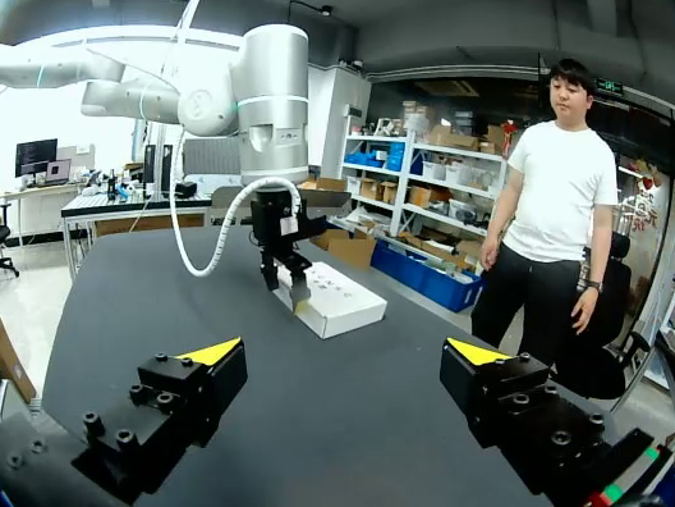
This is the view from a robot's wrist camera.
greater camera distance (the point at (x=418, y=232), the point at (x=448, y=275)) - the point at (x=418, y=232)
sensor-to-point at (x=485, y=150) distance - 7.1 ft
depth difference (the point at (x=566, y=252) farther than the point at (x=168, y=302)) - 0.8 ft
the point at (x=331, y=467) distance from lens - 0.7 ft
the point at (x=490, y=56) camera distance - 6.7 ft
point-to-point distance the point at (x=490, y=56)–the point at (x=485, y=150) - 4.1 ft
